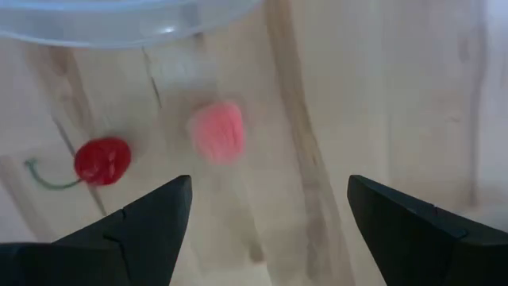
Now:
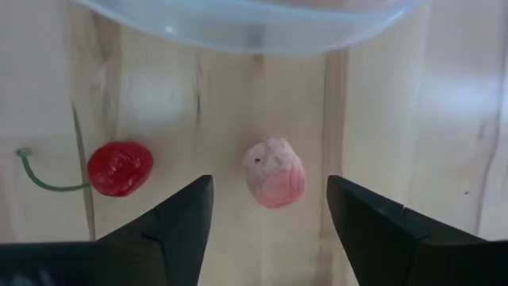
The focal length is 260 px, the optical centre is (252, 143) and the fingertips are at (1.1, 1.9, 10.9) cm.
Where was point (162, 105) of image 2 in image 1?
[124, 98]
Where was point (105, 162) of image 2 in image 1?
[88, 159]
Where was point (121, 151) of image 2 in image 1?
[99, 147]
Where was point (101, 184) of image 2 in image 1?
[90, 177]
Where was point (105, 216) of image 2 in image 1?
[110, 198]
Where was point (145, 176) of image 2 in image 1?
[126, 164]
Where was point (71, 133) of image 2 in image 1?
[61, 141]
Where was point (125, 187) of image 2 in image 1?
[110, 176]
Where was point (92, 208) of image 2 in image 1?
[97, 194]
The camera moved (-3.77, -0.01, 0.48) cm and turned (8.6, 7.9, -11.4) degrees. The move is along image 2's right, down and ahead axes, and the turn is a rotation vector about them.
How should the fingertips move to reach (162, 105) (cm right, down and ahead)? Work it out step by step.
Same point in image 1: (124, 98)
Lens distortion: small
Without the rotation = (124, 98) rotated by (-8.6, -7.9, 11.4) degrees = (88, 106)
Parallax in x = 88 - 162 = -74 px
Pixels from centre = 88 - 252 = -164 px
Depth = (focal length × move right - pixels from centre × move ahead) / parallax = (260 × (-3.77) - (-164) × 0.48) / (-74) = (-980.2 - (-78.72)) / (-74) = -901.48 / (-74) = 12.2 cm
Right of the camera = (x - centre x) × depth / focal length = (162 - 252) × 12.2 / 260 = -4.2 cm
Down from the camera = (y - centre y) × depth / focal length = (105 - 143) × 12.2 / 260 = -1.8 cm
Offset = (right, down, depth) - fingertips = (-4.2, -1.8, 12.2) - (1.1, 1.9, 10.9) = (-5.3, -3.7, 1.3) cm
Between the fingers? no
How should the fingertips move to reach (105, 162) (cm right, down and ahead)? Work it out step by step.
Same point in image 1: (88, 159)
Lens distortion: small
Without the rotation = (88, 159) rotated by (-8.6, -7.9, 11.4) degrees = (26, 162)
Parallax in x = 26 - 105 = -79 px
Pixels from centre = 26 - 252 = -226 px
Depth = (focal length × move right - pixels from centre × move ahead) / parallax = (260 × (-3.77) - (-226) × 0.48) / (-79) = (-980.2 - (-108.48)) / (-79) = -871.72 / (-79) = 11.0 cm
Right of the camera = (x - centre x) × depth / focal length = (105 - 252) × 11.0 / 260 = -6.2 cm
Down from the camera = (y - centre y) × depth / focal length = (162 - 143) × 11.0 / 260 = 0.8 cm
Offset = (right, down, depth) - fingertips = (-6.2, 0.8, 11.0) - (1.1, 1.9, 10.9) = (-7.3, -1.1, 0.1) cm
Between the fingers? no
